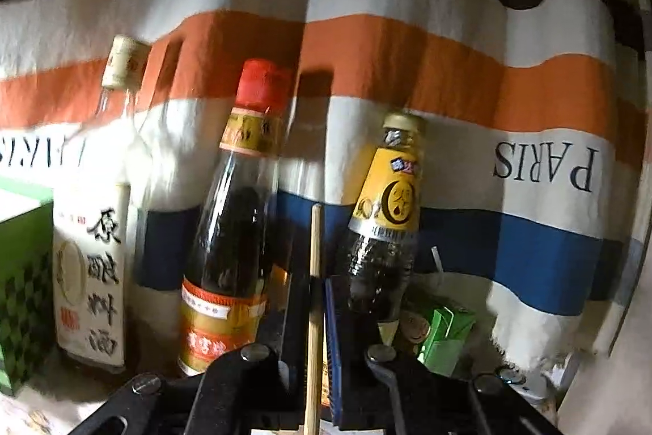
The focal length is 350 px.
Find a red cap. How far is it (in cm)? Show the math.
Location: (264, 87)
Edge pixels: (239, 80), (290, 91)
Span in the image = √((290 - 239)² + (91 - 80)²) = 52 px
Physical span ≈ 3.5 cm
Distance = focal length · physical span / span in the image = 350 · 3.5 / 52 = 23.6 cm
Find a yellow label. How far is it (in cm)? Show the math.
Location: (252, 133)
Edge pixels: (226, 127), (278, 138)
Span in the image = √((278 - 226)² + (138 - 127)²) = 53 px
Physical span ≈ 3.5 cm
Distance = focal length · physical span / span in the image = 350 · 3.5 / 53 = 23.1 cm
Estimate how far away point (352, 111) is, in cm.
23.9
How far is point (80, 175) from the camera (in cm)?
19.0
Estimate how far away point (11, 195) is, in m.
0.234
